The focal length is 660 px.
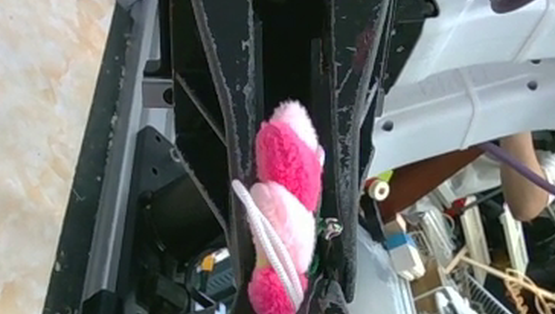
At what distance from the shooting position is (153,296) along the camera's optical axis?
44.8cm

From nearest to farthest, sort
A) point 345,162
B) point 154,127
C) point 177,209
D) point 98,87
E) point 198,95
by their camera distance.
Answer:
1. point 345,162
2. point 198,95
3. point 177,209
4. point 98,87
5. point 154,127

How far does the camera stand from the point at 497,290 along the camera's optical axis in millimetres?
3440

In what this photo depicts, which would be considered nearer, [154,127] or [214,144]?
[214,144]

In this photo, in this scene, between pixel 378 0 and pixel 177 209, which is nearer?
pixel 378 0

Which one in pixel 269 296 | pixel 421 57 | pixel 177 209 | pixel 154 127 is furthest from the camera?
pixel 154 127

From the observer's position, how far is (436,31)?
33.5 centimetres

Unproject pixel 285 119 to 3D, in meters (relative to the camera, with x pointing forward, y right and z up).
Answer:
(0.134, 0.002, 0.007)

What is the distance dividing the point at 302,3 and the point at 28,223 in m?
0.28

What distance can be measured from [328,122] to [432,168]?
2.738ft

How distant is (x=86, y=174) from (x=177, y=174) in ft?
0.33

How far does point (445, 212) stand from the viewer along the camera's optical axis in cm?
367.9

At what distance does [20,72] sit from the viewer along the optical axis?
46.8 centimetres

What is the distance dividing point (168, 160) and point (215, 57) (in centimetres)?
40.3

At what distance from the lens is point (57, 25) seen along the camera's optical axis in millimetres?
536

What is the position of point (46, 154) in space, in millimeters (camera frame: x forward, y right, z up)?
(448, -155, 1)

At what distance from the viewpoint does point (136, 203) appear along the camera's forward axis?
1.591ft

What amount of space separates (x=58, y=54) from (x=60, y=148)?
0.09 m

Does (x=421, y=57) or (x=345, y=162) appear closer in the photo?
(x=345, y=162)

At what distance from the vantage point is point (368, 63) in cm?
16.4

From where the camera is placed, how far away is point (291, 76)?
0.583 feet

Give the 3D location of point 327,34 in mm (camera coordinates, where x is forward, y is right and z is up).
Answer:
(164, 12, 30)

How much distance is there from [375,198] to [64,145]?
1.823 feet
